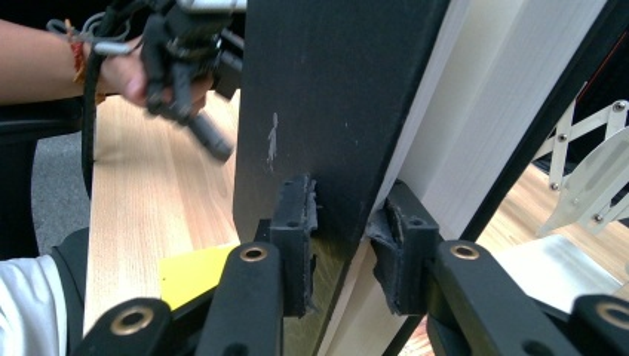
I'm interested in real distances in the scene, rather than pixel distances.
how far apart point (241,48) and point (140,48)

3.3 inches.

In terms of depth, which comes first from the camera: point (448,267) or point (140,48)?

Point (448,267).

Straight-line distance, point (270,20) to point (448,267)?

5.6 inches.

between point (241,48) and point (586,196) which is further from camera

Point (586,196).

